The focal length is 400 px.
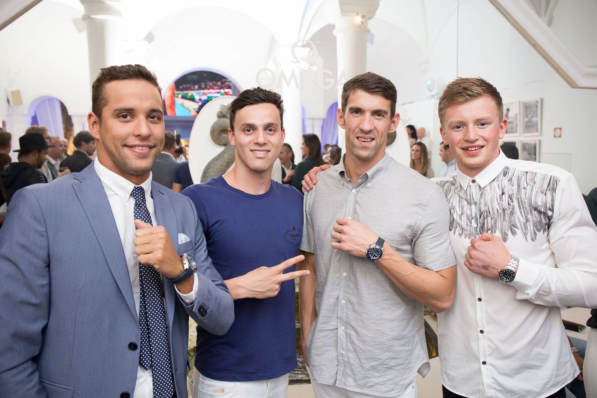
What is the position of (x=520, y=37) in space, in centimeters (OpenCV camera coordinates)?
(287, -209, 522)

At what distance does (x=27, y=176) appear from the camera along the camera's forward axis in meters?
3.71

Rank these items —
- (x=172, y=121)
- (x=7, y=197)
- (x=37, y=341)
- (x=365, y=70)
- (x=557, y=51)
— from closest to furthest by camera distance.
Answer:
(x=37, y=341) → (x=7, y=197) → (x=557, y=51) → (x=365, y=70) → (x=172, y=121)

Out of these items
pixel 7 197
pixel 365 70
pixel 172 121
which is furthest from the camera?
pixel 172 121

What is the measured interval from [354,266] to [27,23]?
15.3ft

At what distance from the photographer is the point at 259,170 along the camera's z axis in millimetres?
1730

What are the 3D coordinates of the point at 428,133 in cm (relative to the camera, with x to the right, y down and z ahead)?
(184, -93, 571)

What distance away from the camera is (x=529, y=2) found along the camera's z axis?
15.3 feet

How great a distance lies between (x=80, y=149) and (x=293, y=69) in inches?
106

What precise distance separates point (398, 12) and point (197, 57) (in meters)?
3.02

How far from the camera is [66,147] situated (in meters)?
4.59

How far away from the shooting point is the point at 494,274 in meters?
1.54

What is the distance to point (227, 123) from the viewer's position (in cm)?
377

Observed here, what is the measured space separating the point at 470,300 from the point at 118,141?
1488 millimetres

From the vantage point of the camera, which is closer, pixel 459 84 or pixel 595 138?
pixel 459 84

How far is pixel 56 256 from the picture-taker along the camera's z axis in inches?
45.9

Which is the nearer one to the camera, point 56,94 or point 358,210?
point 358,210

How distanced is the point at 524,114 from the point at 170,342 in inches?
223

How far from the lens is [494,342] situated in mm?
1614

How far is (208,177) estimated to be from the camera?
3.72 m

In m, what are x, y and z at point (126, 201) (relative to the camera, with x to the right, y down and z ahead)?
(-0.57, 0.01, 1.35)

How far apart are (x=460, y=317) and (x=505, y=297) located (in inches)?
7.6
